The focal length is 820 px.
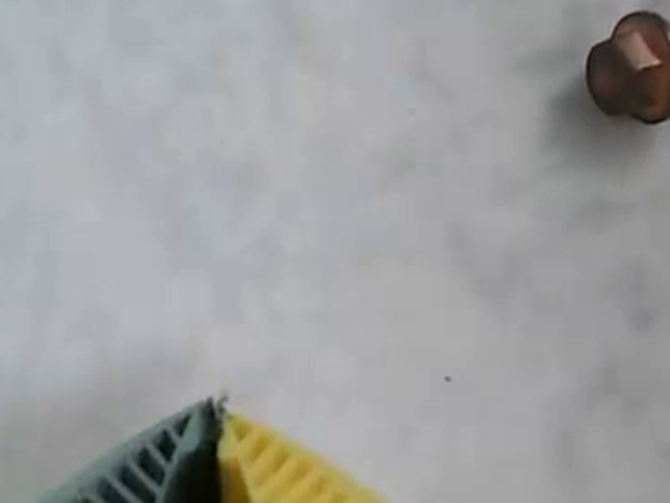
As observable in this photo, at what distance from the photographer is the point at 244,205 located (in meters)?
0.159

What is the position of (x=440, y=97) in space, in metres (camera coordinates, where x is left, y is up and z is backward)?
(-0.021, 0.031, -0.167)

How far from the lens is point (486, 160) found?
0.163 metres

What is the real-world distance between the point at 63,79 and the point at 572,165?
0.103 meters

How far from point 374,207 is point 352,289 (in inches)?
0.67

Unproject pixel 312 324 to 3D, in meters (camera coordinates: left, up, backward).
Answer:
(0.004, -0.013, -0.152)

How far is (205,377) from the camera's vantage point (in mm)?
149

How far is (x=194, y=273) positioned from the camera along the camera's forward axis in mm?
155

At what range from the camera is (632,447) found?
14.7 centimetres

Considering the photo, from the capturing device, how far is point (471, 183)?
161 mm

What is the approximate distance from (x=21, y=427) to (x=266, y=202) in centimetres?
6.1

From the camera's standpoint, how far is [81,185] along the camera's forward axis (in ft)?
0.523

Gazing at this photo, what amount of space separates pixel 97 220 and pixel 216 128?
0.098ft

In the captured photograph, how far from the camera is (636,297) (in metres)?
0.155

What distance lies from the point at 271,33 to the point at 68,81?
4.3 centimetres

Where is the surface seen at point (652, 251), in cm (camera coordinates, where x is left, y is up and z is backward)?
(-5.9, 0.0, -15.8)

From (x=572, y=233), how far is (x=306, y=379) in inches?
2.24

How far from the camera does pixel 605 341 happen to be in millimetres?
152
